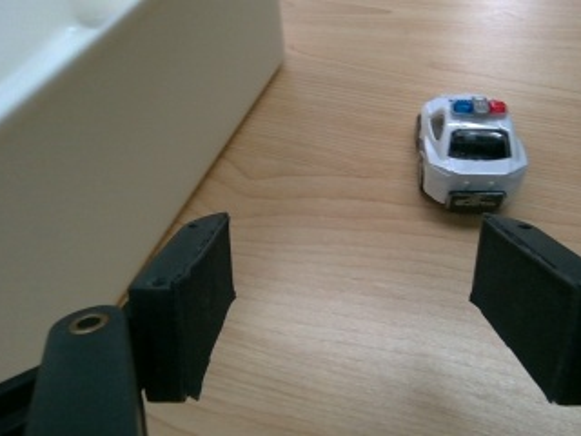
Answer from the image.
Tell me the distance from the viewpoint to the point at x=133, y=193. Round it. 16cm
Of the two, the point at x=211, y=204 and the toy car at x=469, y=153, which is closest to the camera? the toy car at x=469, y=153
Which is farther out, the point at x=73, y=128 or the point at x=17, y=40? the point at x=17, y=40
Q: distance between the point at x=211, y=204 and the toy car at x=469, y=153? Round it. 12cm
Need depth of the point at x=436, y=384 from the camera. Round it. 13cm
